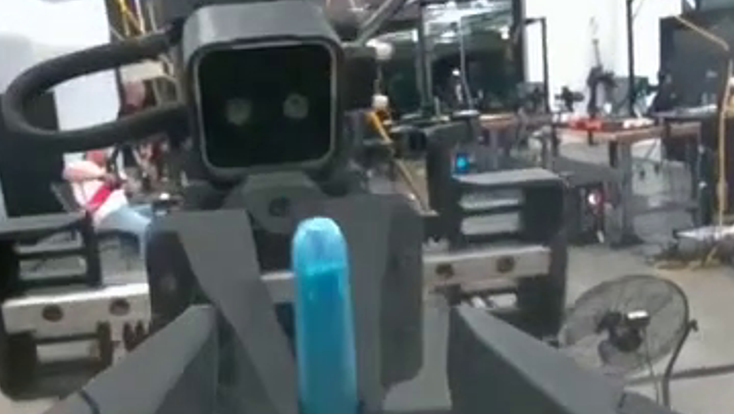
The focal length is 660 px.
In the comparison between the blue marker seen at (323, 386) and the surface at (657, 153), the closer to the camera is the blue marker seen at (323, 386).
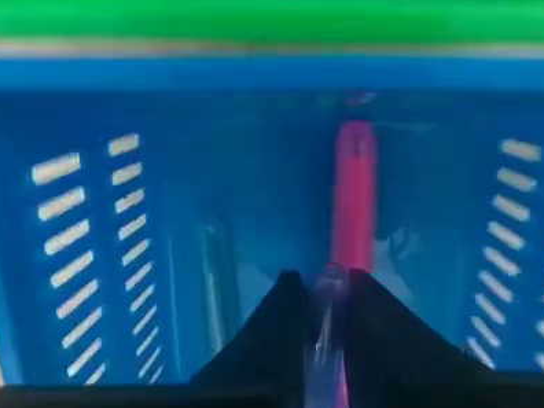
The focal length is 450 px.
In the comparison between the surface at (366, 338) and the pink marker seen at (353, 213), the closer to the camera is the surface at (366, 338).
